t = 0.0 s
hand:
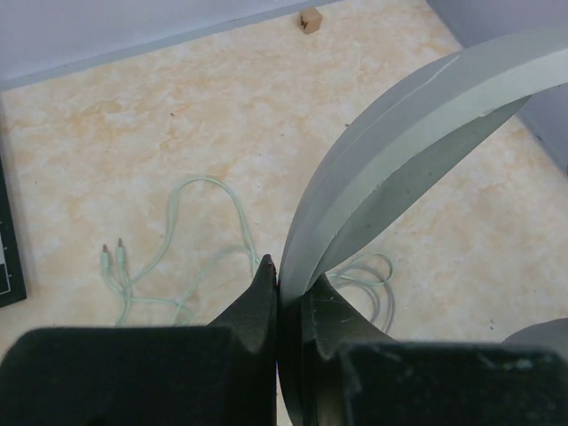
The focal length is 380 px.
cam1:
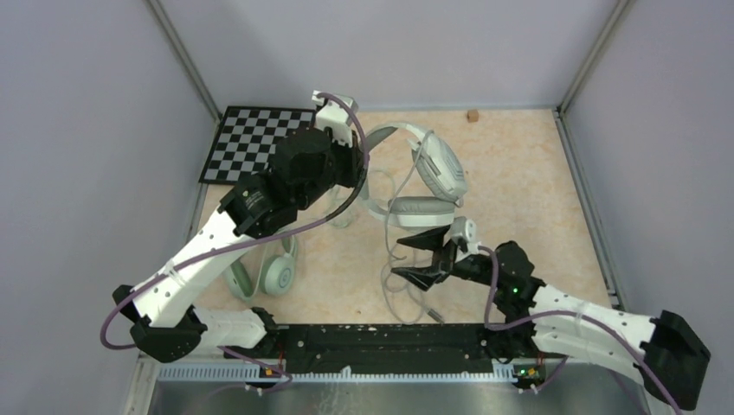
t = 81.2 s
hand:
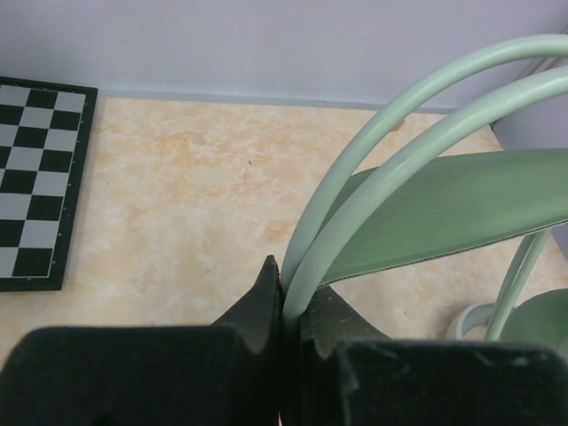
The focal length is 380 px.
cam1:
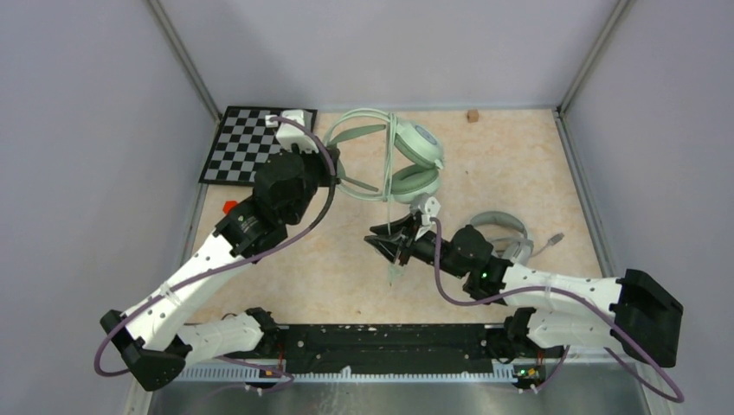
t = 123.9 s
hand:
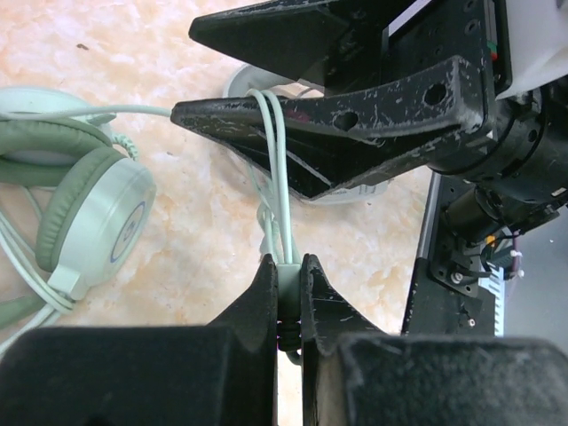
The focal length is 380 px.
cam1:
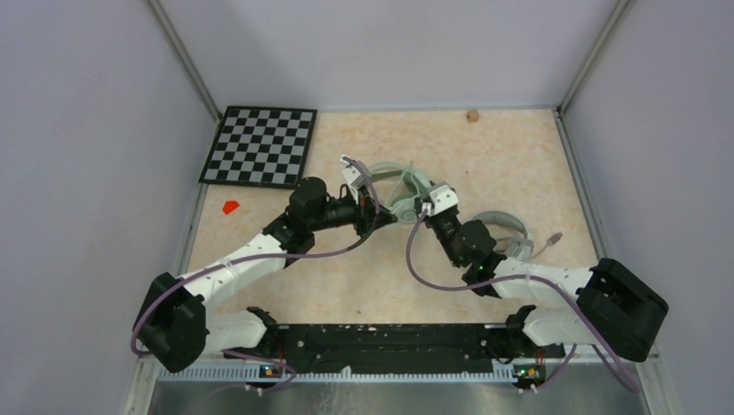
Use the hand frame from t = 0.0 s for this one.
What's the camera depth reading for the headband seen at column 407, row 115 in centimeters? 8.6 cm
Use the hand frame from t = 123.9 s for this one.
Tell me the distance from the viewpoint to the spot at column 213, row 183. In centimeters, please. 40.2 cm
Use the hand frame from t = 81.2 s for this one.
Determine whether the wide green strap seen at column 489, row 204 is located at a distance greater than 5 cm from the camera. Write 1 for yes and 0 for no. 1
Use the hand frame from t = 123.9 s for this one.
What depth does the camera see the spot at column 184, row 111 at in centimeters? 16.6 cm
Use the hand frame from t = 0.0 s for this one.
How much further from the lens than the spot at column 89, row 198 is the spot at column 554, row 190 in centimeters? 11.0 cm
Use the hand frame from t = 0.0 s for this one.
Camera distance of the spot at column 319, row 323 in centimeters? 8.2 cm
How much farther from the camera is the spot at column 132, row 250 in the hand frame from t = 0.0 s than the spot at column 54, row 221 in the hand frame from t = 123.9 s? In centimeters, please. 26.8 cm
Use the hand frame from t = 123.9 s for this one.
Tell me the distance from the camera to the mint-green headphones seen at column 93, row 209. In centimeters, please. 24.5 cm
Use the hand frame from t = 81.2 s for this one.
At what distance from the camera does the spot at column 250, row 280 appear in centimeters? 51.5 cm
